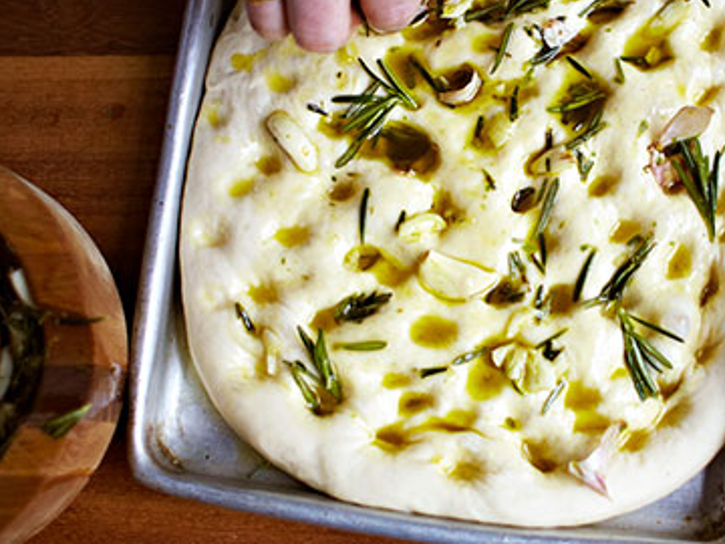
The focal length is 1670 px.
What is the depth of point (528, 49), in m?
0.72
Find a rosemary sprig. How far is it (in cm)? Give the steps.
Pixel: (371, 107)
Edge pixels: (337, 166), (393, 75)
Span in the image = sqrt((393 - 337)^2 + (166 - 75)^2) = 107 px
Actual span ≈ 4.6 cm
Depth = focal length * actual span / span in the image = 1670 * 4.6 / 107 = 71.8 cm
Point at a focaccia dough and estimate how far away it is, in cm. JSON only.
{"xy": [464, 228], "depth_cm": 70.6}
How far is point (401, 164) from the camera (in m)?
0.72
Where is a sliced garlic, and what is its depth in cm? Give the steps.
Pixel: (454, 277)
Edge pixels: (419, 270), (496, 283)
Span in the image = sqrt((496 - 419)^2 + (283 - 270)^2) = 78 px
Actual span ≈ 3.2 cm
Depth = focal length * actual span / span in the image = 1670 * 3.2 / 78 = 68.5 cm
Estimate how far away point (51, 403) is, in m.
0.66
